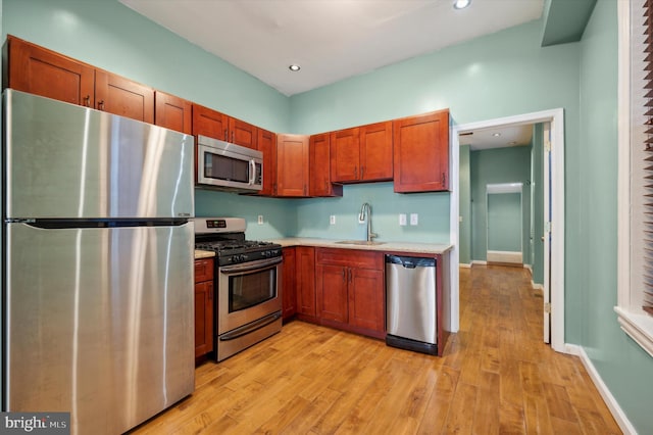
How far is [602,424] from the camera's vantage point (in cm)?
164

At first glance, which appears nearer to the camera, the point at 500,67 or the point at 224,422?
the point at 224,422

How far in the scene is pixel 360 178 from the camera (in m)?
3.27

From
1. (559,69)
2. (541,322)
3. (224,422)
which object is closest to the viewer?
(224,422)

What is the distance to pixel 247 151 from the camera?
3008 mm

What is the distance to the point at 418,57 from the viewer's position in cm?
321

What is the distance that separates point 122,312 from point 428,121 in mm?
2920

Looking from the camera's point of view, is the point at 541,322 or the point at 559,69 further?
the point at 541,322

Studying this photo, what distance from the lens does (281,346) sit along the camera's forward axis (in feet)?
8.80

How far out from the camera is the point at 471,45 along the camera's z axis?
9.60 feet

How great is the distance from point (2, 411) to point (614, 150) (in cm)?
350

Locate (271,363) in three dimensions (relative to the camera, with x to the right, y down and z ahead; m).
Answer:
(-0.46, 1.24, 2.38)

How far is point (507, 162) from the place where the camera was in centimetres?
712

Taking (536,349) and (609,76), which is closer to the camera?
(609,76)

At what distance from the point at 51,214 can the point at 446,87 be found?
3441 millimetres

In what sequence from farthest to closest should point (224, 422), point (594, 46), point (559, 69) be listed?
point (559, 69) > point (594, 46) > point (224, 422)

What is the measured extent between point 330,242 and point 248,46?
234 cm

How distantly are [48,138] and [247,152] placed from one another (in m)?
1.78

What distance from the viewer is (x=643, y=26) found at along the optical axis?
1.41 metres

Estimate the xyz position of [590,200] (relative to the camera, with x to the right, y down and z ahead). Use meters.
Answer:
(2.07, -0.13, 2.20)

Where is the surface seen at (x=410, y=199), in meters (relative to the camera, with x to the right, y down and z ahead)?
(0.99, -0.21, 3.28)

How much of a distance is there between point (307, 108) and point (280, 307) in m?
2.80

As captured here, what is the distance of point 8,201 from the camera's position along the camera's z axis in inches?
48.8
